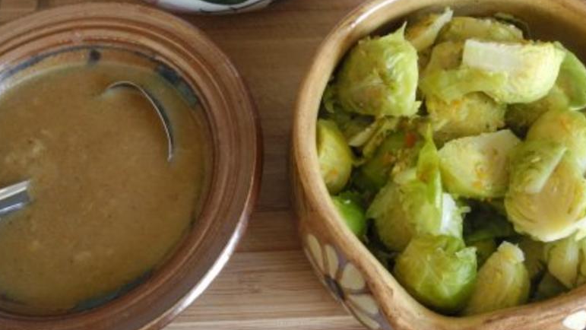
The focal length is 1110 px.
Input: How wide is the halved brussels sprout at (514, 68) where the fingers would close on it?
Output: 2.7 centimetres
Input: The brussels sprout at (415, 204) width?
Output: 3.9 centimetres
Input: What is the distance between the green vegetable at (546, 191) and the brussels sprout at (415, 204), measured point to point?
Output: 5.5 centimetres
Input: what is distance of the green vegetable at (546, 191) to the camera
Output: 46.0 centimetres
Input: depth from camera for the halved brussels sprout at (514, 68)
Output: 48.4 centimetres
